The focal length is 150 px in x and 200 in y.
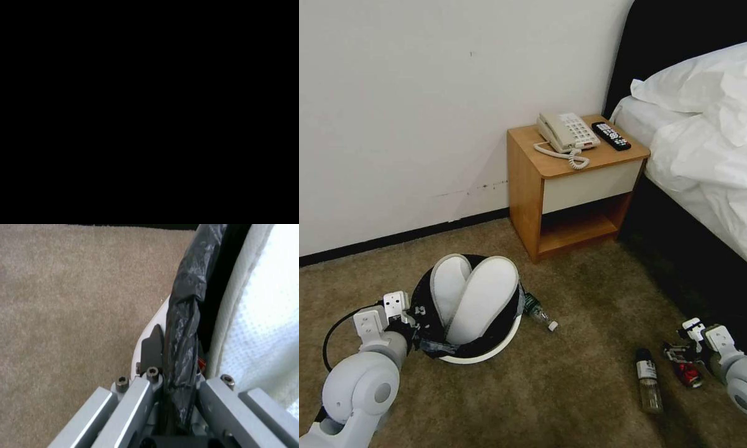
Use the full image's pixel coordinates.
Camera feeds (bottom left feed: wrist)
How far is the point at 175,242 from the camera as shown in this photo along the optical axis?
61.5 cm

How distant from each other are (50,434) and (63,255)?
1.344ft

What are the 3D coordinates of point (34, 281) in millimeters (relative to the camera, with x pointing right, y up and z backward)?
(-347, 121, -454)

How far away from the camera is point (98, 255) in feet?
1.720

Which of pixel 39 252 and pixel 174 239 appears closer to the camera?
pixel 39 252

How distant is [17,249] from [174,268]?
527 mm

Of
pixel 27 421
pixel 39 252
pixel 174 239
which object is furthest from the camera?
pixel 174 239

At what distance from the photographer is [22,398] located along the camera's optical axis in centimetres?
33.9

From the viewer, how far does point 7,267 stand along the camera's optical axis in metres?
0.459

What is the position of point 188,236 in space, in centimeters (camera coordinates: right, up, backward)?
(16.6, 30.9, -63.6)

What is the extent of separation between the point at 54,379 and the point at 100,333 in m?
0.139

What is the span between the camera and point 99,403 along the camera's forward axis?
79mm

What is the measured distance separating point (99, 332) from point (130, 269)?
20.6cm

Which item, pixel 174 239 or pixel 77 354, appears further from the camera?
pixel 174 239

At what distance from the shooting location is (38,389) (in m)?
0.350

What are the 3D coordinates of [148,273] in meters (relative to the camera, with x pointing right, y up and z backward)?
(-0.004, 0.162, -0.531)

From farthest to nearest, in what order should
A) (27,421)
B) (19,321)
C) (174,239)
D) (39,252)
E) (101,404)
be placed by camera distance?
(174,239) > (39,252) > (19,321) > (27,421) > (101,404)

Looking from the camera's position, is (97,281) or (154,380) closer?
(154,380)

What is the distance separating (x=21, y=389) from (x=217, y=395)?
16.88 inches

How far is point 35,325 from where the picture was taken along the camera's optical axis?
0.404m

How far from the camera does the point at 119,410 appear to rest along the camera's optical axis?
0.236ft

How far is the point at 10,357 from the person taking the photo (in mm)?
367
